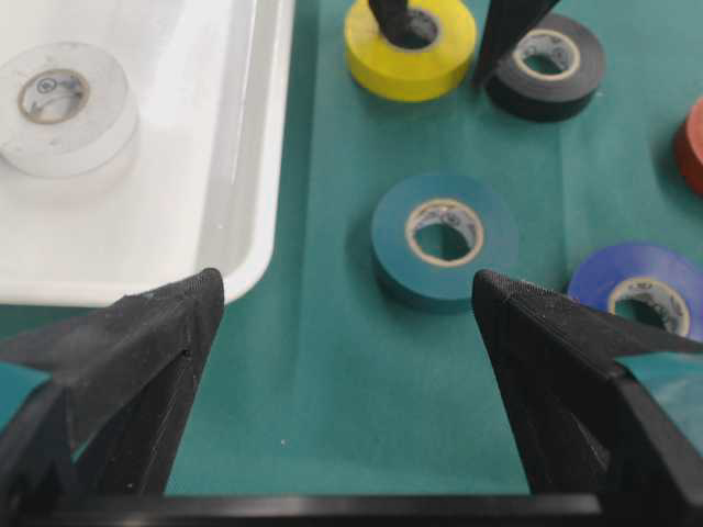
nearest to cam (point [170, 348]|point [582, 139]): point [170, 348]
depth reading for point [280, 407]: 313 mm
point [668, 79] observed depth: 405 mm
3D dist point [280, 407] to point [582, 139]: 219 mm
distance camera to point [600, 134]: 386 mm
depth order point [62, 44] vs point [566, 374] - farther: point [62, 44]
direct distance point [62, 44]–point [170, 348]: 304 mm
